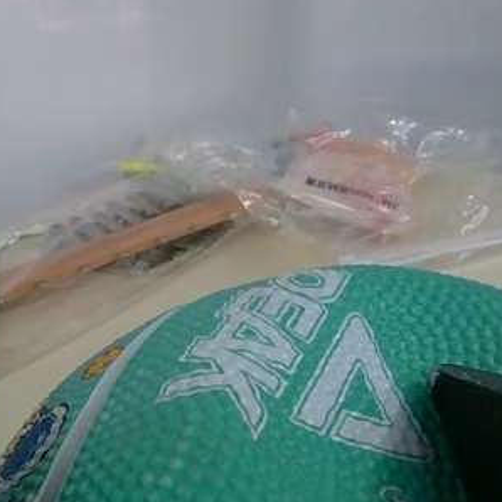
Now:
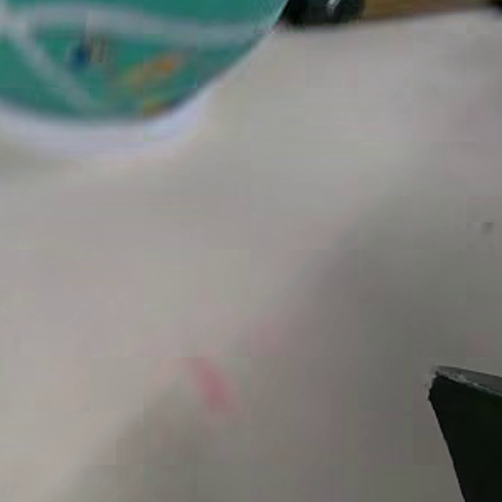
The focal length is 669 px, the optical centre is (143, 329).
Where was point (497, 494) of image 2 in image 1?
on the gripper
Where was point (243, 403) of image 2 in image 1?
out of view
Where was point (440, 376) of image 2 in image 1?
on the gripper
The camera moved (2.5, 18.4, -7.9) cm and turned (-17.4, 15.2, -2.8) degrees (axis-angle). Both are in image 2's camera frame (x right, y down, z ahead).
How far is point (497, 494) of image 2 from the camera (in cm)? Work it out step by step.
In image 1: it moves with the camera, so can't triangulate
Estimated depth: about 8.4 cm
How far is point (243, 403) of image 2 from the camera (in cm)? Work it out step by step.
In image 1: out of view, so can't triangulate
Estimated depth: about 19.0 cm
